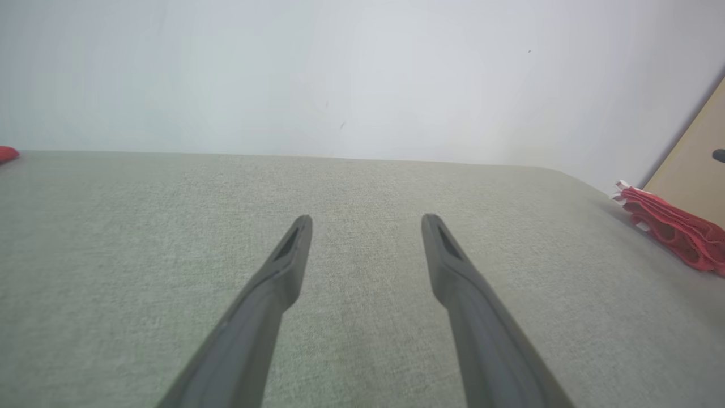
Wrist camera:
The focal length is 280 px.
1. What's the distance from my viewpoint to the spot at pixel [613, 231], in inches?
Roughly 12.9 inches.
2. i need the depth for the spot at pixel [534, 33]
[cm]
About 54.3 centimetres from the camera.
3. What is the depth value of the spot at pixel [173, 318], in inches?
Approximately 5.3 inches.
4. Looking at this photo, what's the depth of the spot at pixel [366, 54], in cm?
45.9 centimetres, roughly.
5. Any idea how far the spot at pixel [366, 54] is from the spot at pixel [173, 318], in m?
Somewhere around 0.473 metres.
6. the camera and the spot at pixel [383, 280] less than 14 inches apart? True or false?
True
